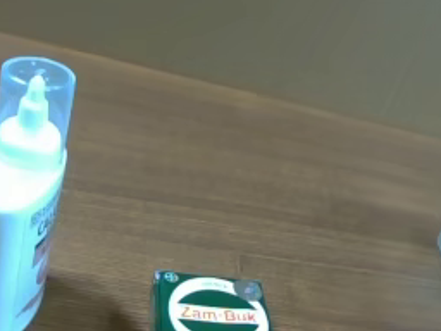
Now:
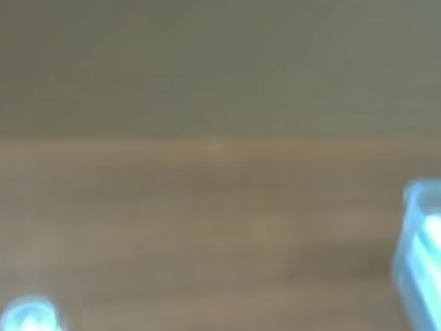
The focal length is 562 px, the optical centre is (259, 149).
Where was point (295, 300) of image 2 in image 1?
[326, 245]
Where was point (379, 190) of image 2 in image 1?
[421, 174]
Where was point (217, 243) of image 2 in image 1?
[241, 175]
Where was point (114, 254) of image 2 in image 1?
[122, 155]
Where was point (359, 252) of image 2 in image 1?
[399, 220]
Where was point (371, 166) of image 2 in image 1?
[412, 152]
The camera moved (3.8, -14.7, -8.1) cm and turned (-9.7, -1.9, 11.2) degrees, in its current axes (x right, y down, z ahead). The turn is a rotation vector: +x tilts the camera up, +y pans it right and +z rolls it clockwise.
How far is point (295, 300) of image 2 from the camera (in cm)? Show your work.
In image 1: (326, 245)
Lens distortion: small
Without the rotation = (326, 245) rotated by (9.7, 1.9, -11.2) degrees = (352, 133)
Parallax in y = 133 - 300 = -167 px
Pixels from centre = 133 - 149 = -16 px
Depth = (focal length × move down - pixels from centre × move ahead) / parallax = (562 × (-14.7) - (-16) × (-8.1)) / (-167) = (-8261.4 - 129.6) / (-167) = -8391 / (-167) = 50.2 cm
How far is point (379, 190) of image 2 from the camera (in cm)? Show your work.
In image 1: (421, 174)
Lens distortion: small
Without the rotation = (421, 174) rotated by (9.7, 1.9, -11.2) degrees = (436, 44)
Parallax in y = 44 - 190 = -146 px
Pixels from centre = 44 - 149 = -105 px
Depth = (focal length × move down - pixels from centre × move ahead) / parallax = (562 × (-14.7) - (-105) × (-8.1)) / (-146) = (-8261.4 - 850.5) / (-146) = -9111.9 / (-146) = 62.4 cm
